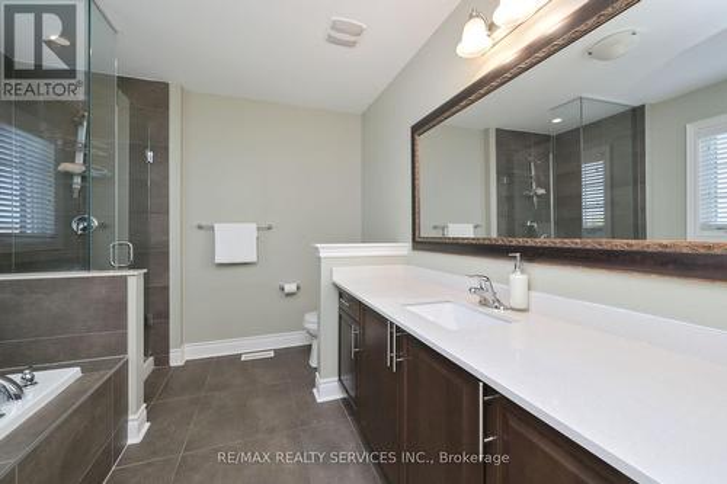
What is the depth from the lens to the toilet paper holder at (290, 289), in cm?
290.8
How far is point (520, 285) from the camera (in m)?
1.211
